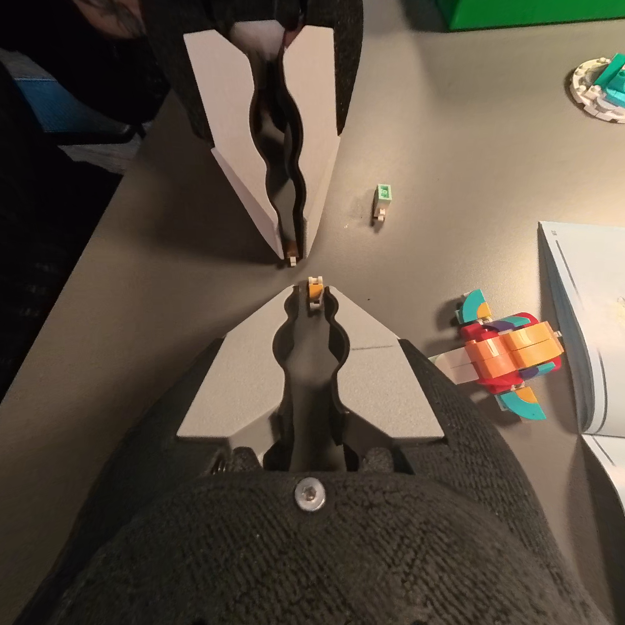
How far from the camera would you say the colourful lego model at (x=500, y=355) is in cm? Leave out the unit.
11.7
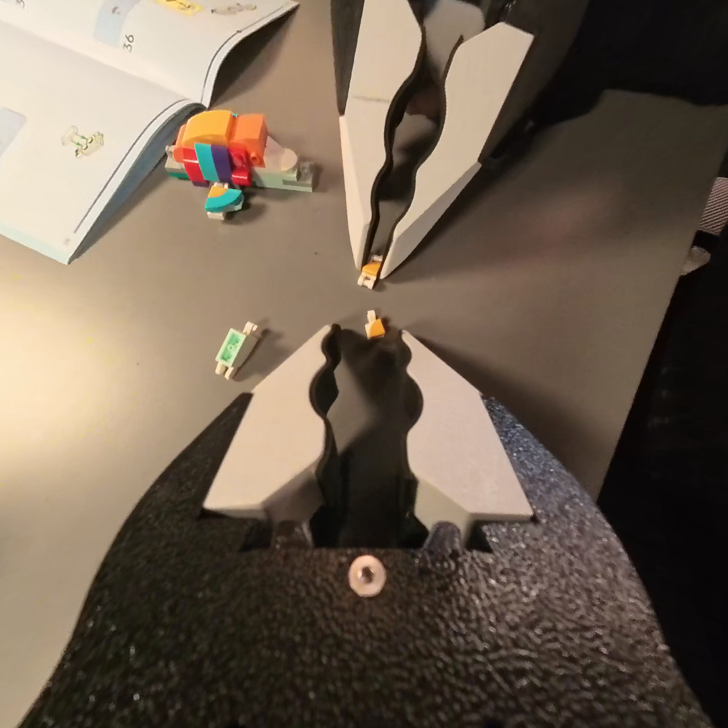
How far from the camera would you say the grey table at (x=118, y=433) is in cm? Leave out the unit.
13.5
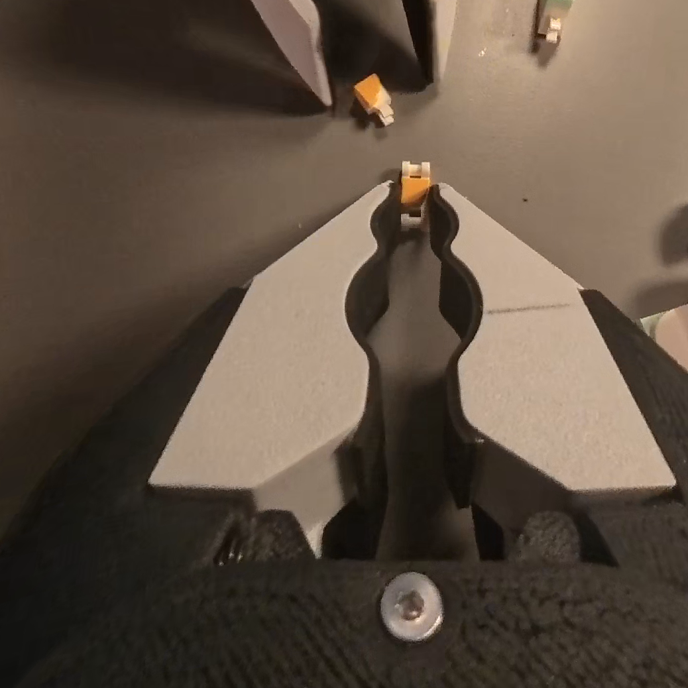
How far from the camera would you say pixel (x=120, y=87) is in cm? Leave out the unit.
16.2
